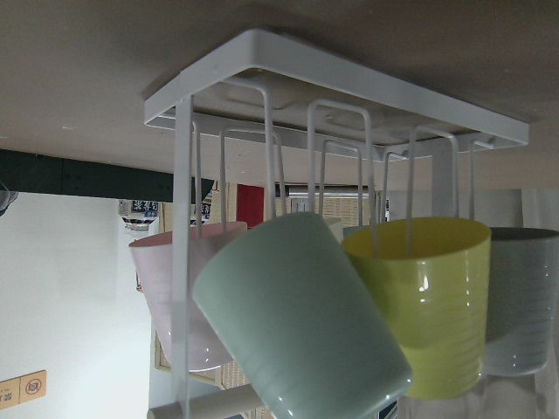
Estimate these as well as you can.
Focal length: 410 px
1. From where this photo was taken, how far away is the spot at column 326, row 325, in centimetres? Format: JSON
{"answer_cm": 15.3}
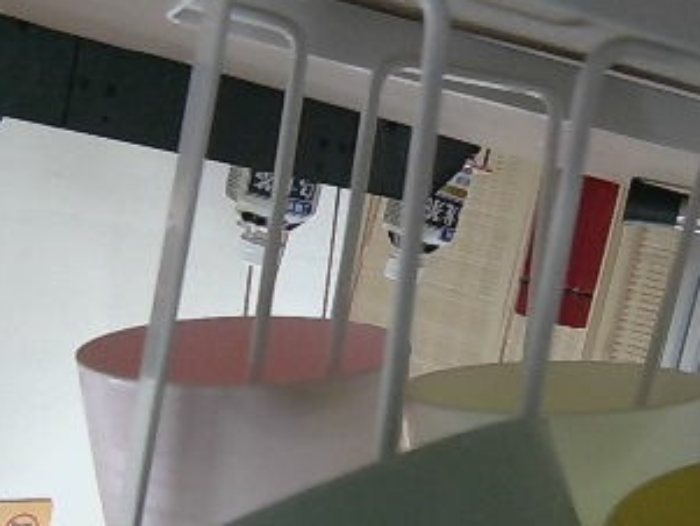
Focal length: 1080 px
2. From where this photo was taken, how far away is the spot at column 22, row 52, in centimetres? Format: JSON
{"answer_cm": 54.0}
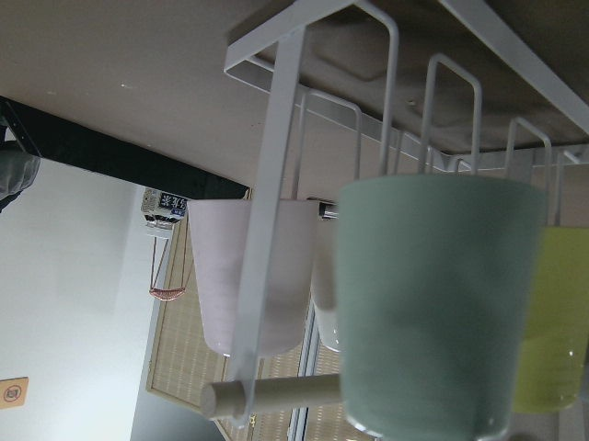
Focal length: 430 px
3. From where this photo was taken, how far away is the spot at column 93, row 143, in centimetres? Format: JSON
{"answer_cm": 51.0}
